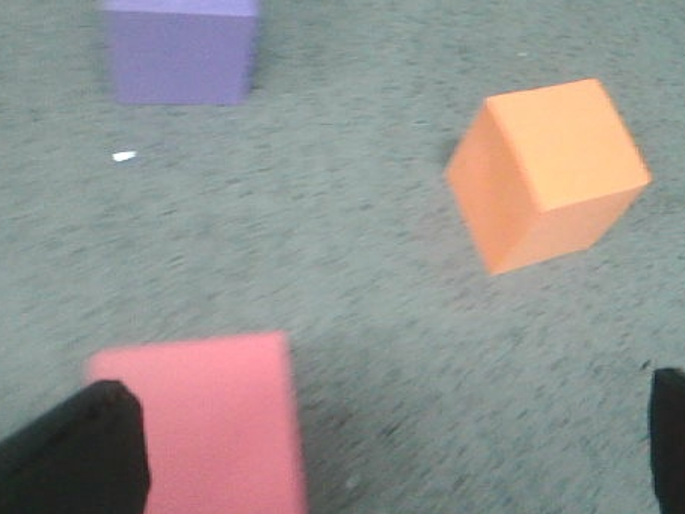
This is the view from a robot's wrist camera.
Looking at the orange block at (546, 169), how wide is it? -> About 8.6 cm.
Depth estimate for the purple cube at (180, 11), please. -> About 30.8 cm.
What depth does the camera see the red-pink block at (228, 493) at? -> About 22.3 cm.
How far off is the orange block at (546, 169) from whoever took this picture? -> About 31.6 cm.
